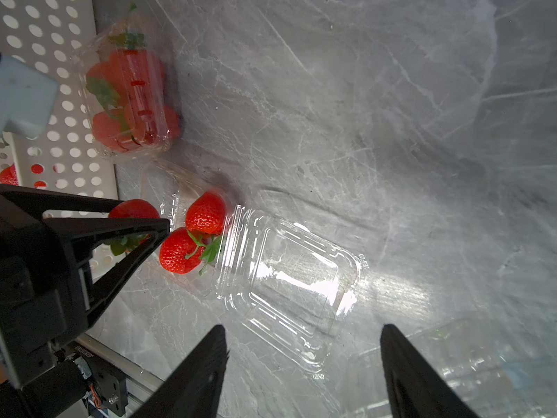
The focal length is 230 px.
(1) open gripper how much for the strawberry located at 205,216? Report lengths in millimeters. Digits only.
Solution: 32
